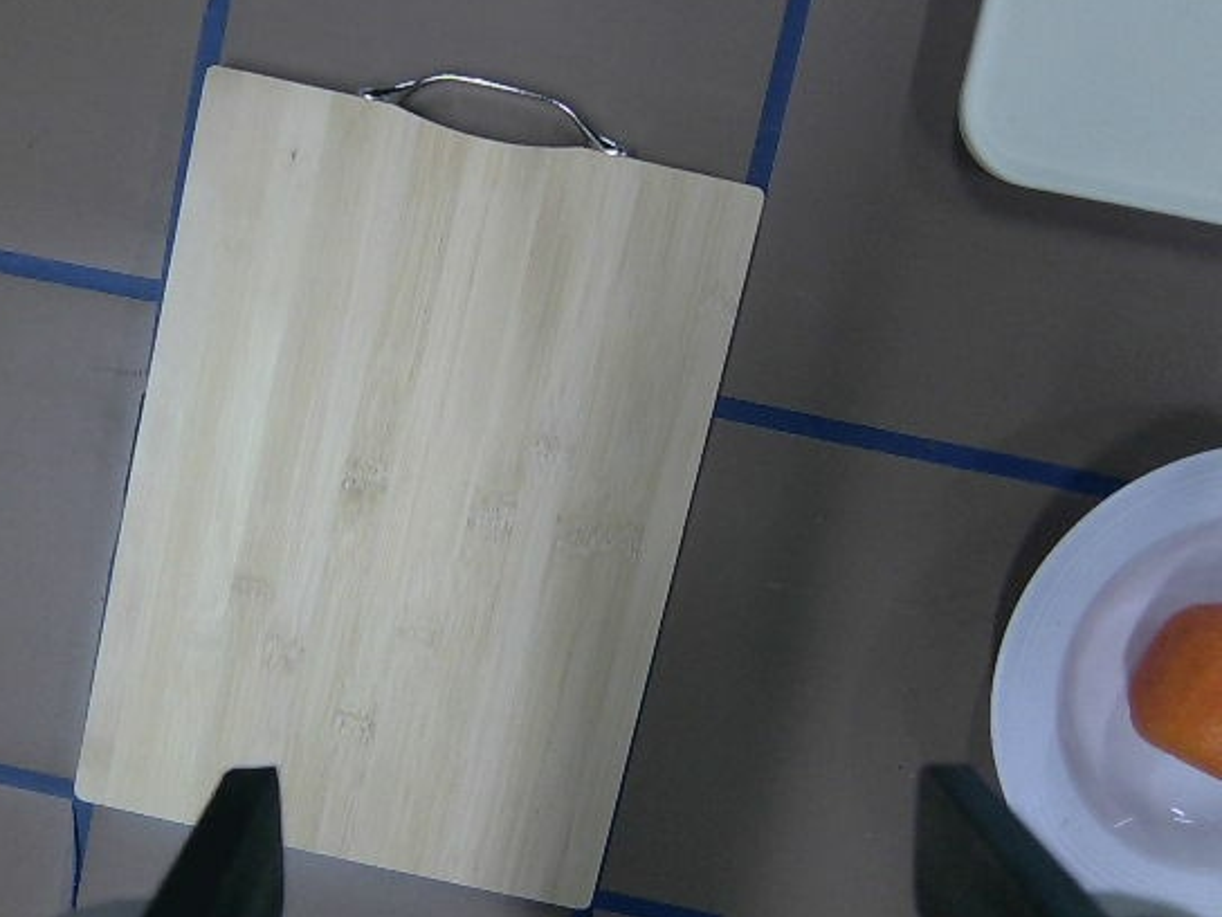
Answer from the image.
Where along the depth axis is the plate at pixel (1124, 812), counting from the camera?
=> 18.0 in
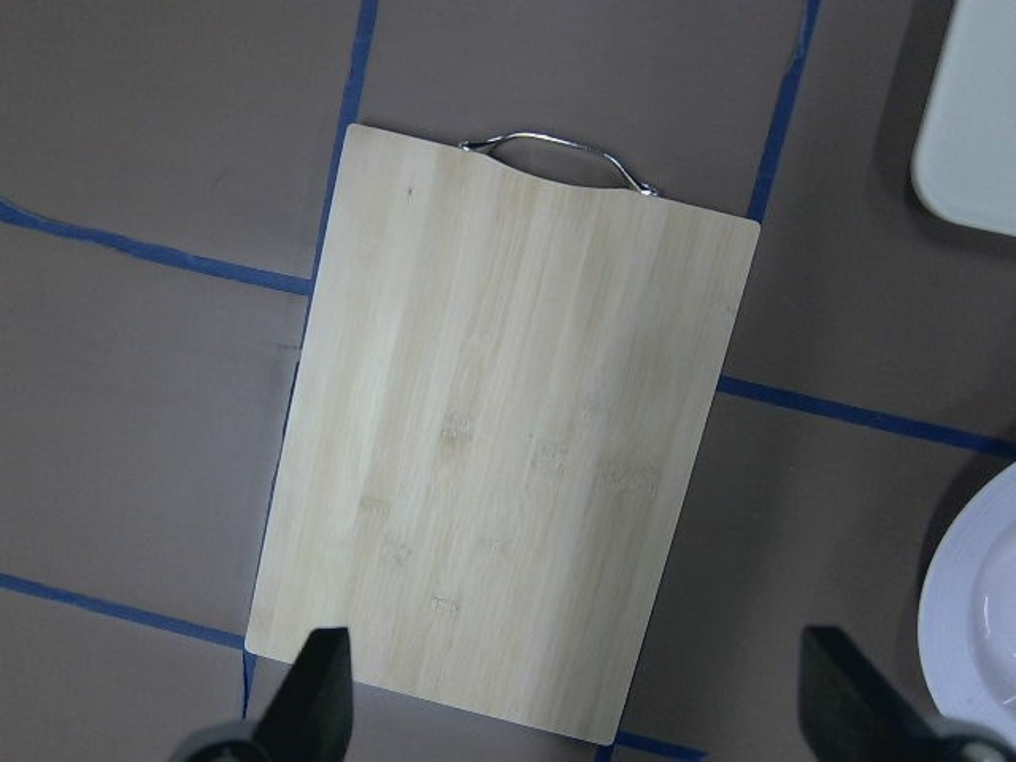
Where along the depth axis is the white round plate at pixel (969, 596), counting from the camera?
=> 16.5 in
